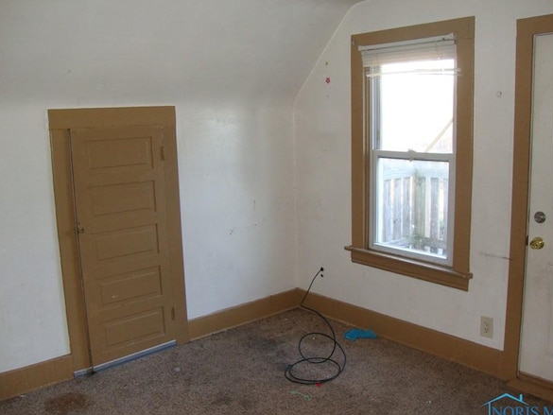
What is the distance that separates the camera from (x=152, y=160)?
11.9 feet

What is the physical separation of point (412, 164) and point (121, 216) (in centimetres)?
189

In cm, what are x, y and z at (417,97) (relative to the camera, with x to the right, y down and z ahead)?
(89, -69, 350)

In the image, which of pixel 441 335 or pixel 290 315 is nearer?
pixel 441 335

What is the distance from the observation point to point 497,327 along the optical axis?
321cm

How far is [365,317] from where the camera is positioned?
157 inches

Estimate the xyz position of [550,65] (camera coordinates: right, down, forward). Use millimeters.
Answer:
(1399, -724, 2829)

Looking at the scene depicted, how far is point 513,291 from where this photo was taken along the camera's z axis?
3093mm

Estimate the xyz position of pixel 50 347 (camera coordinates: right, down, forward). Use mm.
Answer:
(-1366, 846, 3387)

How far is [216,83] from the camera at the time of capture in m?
3.73

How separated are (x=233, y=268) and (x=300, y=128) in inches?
46.6

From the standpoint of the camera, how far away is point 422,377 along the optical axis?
130 inches

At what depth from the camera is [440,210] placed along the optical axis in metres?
3.47

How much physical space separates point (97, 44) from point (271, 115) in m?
1.54

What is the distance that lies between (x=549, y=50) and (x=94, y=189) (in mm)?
2659

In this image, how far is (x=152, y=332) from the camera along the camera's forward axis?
148 inches

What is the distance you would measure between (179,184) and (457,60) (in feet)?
6.32

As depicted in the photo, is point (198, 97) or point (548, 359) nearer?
point (548, 359)

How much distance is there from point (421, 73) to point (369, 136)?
59 cm

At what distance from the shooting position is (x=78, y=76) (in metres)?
3.14
